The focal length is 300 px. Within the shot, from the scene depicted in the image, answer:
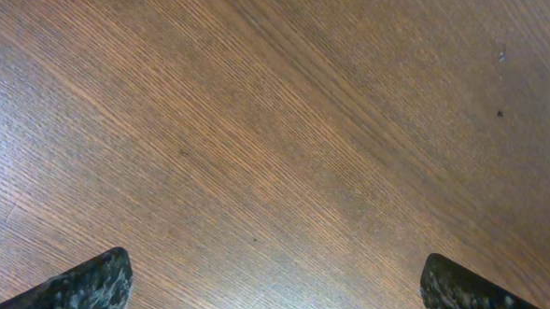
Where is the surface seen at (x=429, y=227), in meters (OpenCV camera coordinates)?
(0.133, 0.063, 0.255)

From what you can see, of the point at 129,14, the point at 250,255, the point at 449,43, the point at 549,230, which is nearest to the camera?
the point at 129,14

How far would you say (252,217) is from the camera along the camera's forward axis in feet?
0.732

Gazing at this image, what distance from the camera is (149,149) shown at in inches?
8.06

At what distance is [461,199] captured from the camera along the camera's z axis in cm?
26.0

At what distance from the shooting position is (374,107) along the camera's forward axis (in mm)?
236

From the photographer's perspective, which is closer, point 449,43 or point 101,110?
point 101,110

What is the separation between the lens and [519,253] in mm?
279

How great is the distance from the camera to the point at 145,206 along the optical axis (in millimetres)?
207

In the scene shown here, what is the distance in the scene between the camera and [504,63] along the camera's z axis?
0.259 m

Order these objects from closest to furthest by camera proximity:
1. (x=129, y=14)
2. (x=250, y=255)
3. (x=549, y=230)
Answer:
(x=129, y=14)
(x=250, y=255)
(x=549, y=230)

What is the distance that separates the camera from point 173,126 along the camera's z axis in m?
0.207

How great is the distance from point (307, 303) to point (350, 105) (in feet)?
0.524

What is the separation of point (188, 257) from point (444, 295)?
0.175 meters

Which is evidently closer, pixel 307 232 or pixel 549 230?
pixel 307 232

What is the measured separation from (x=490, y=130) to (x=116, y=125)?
300mm

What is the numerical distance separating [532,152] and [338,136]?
19.6cm

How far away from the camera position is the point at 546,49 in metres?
0.267

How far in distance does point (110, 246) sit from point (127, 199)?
3.4 centimetres

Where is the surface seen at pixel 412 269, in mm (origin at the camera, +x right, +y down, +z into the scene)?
(119, 99, 256)

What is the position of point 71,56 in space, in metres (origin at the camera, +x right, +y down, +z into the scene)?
(-0.126, -0.061, 0.191)

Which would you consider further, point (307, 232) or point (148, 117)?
point (307, 232)

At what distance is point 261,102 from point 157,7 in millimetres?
90
